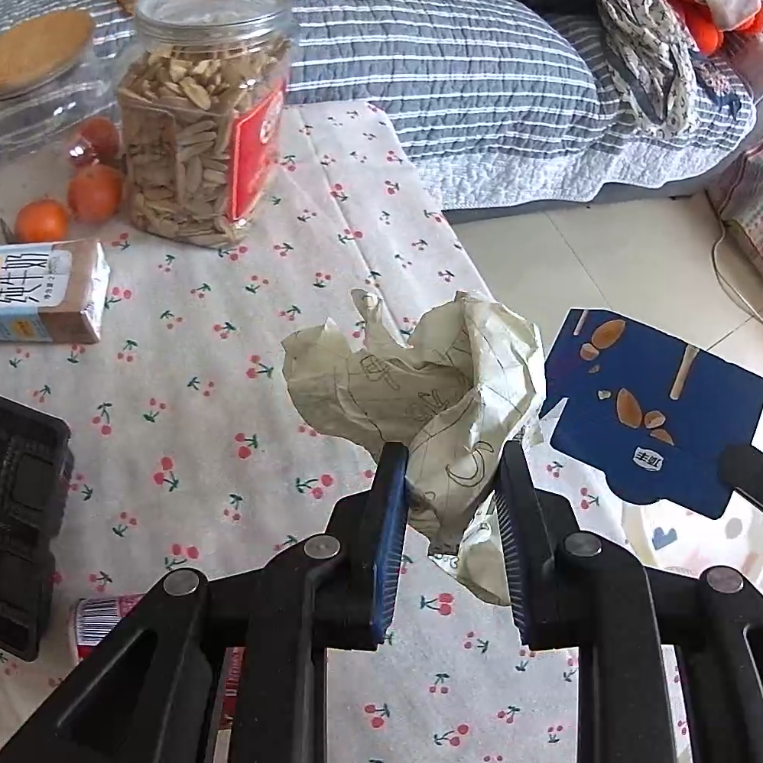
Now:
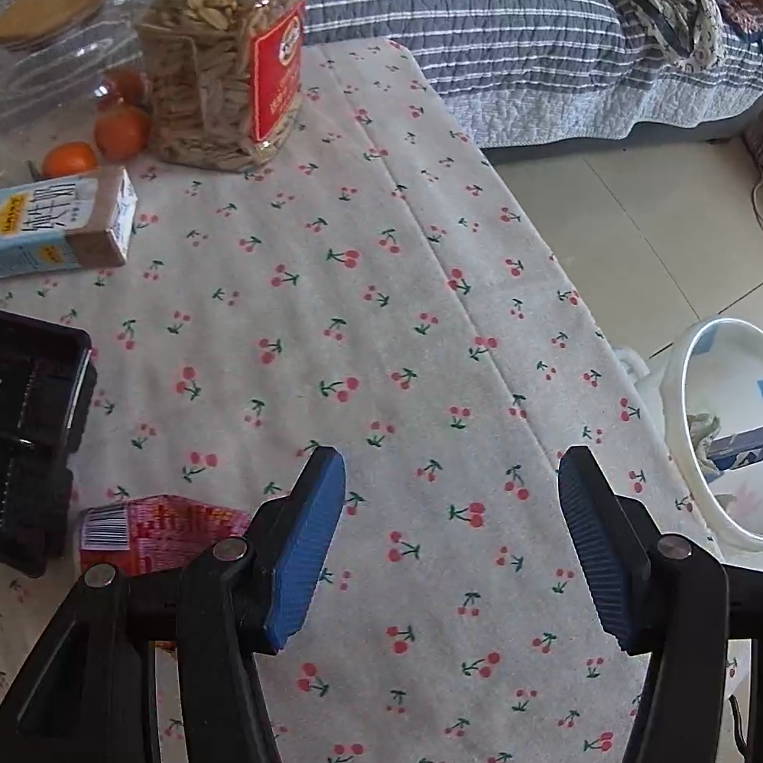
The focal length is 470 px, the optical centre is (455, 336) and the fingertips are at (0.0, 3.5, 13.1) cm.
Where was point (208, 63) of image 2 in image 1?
[187, 139]
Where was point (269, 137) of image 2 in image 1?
[245, 215]
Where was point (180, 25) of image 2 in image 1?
[160, 98]
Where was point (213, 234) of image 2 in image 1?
[187, 316]
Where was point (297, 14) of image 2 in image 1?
[280, 89]
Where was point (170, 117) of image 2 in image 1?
[145, 185]
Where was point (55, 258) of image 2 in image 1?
[27, 331]
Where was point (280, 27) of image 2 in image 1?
[263, 107]
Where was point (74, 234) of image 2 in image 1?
[48, 312]
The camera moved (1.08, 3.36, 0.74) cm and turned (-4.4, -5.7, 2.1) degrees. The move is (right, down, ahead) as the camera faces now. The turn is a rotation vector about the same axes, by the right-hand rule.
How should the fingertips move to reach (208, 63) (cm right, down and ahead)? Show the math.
Same point in image 1: (187, 139)
Lens distortion: too large to triangulate
Estimated depth ≈ 18.6 cm
Right of the camera ≈ -12.7 cm
Down from the camera ≈ -14.0 cm
Offset = (right, down, depth) - fingertips = (-12.7, -14.0, 18.6) - (0.0, 3.5, 13.1) = (-12.7, -17.5, 5.5) cm
Would closing now pinch that exact spot? no
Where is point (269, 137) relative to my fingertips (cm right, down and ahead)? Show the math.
Same point in image 1: (245, 215)
Lens distortion: too large to triangulate
Estimated depth ≈ 25.7 cm
Right of the camera ≈ -11.6 cm
Down from the camera ≈ -12.4 cm
Offset = (right, down, depth) - fingertips = (-11.6, -12.4, 25.7) - (0.0, 3.5, 13.1) = (-11.6, -15.9, 12.6) cm
Would closing now pinch that exact spot? no
